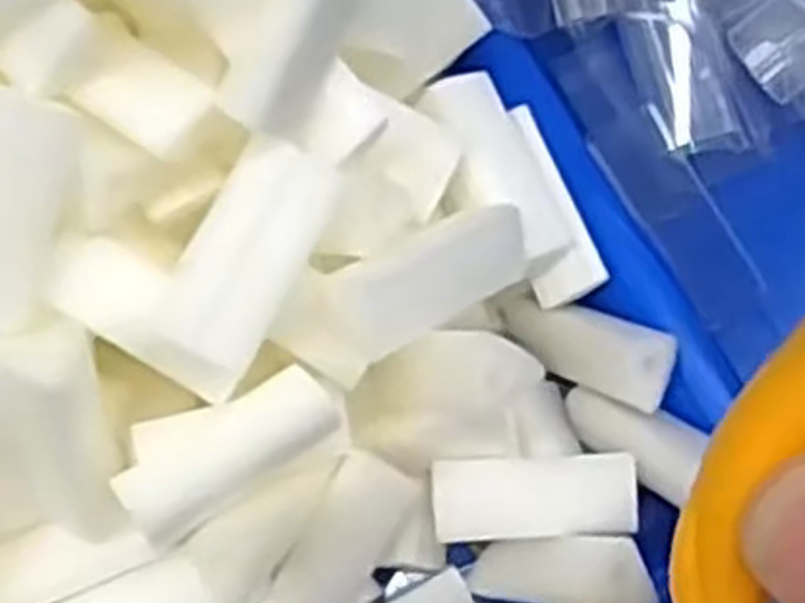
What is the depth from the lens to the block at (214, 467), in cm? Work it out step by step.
Edges: (124, 512), (319, 382)
Actual size parallel to the image plane: about 4.7 cm
Size in pixels = sqrt((319 - 124)^2 + (512 - 382)^2) = 234 px
Focal length: about 1300 px
Distance from the camera = focal length * actual size / size in pixels = 1300 * 4.7 / 234 = 26.1 cm
